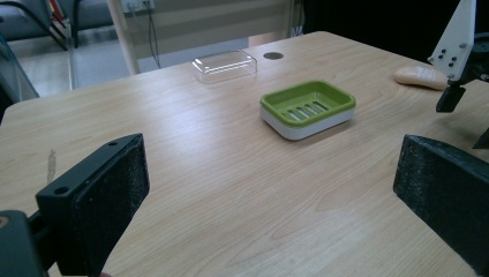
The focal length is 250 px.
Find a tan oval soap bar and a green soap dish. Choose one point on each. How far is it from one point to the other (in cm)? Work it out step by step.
Tan oval soap bar: pixel (428, 77), depth ≈ 44.7 cm
Green soap dish: pixel (309, 106), depth ≈ 39.3 cm
Gap across the image ≈ 23.8 cm
Depth gap = 44.7 − 39.3 = 5.4 cm
Straight-line distance = √(gap across the image² + depth gap²) = √(23.8² + 5.4²) = 24.4 cm
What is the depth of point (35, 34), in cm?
243.7
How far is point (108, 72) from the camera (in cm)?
228.7
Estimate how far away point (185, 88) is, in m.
0.502
